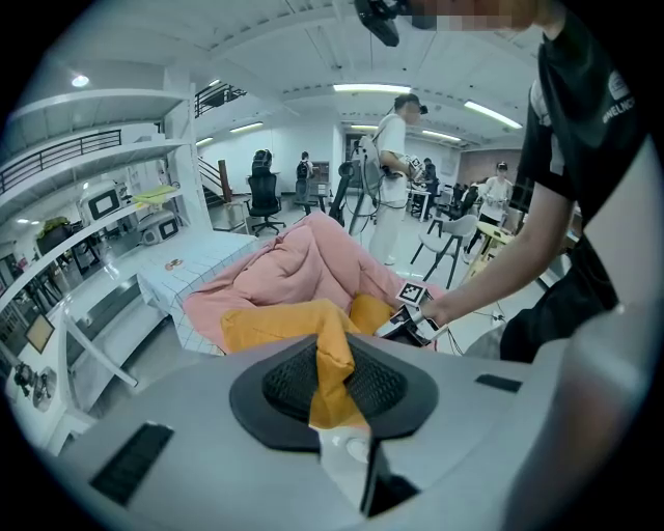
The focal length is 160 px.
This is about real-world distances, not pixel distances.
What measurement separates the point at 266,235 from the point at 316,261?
2.214 m

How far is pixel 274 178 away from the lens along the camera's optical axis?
254.4 cm

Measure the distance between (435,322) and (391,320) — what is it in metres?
0.110

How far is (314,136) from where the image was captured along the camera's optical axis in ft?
11.659

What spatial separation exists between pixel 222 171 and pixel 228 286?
4.628 metres

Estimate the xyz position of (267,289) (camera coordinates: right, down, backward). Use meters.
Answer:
(-0.145, 0.068, -0.352)

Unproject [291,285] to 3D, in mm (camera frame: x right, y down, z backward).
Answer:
(-104, 68, -422)

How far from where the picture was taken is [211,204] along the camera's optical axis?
341.9 centimetres

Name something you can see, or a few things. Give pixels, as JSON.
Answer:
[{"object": "cushion", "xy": [275, 325]}]

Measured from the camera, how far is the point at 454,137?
10.672 feet

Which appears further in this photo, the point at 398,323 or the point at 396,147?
the point at 396,147

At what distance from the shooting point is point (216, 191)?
11.829 ft

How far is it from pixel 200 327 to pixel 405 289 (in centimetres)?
47.2

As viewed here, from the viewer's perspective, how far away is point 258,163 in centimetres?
236.0

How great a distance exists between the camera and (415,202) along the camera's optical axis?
147.22 inches

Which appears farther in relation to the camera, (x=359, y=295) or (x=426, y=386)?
(x=359, y=295)

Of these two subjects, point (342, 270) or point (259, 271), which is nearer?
point (259, 271)

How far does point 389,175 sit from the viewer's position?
1.016 m
